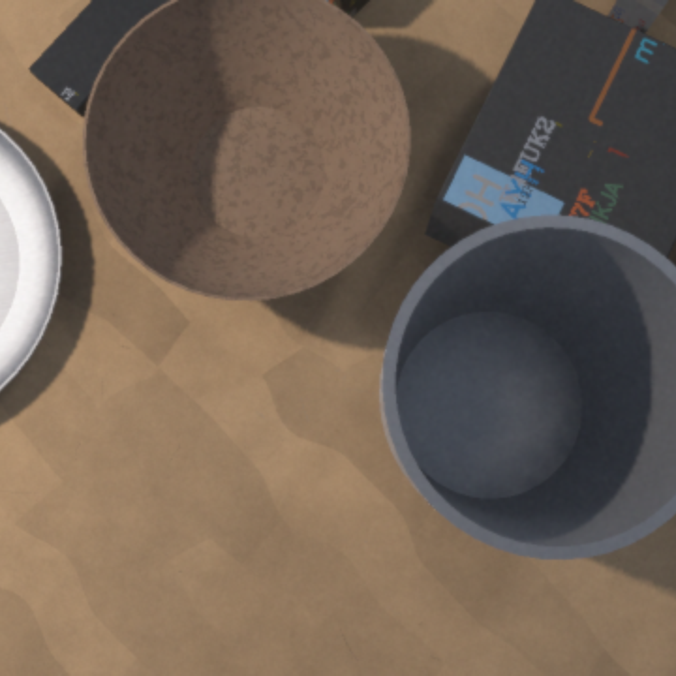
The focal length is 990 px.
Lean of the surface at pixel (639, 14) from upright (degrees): 0
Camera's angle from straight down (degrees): 6
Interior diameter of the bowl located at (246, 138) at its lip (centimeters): 13.3
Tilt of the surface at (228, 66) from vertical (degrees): 41
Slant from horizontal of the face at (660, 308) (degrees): 90
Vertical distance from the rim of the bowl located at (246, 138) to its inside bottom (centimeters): 5.0
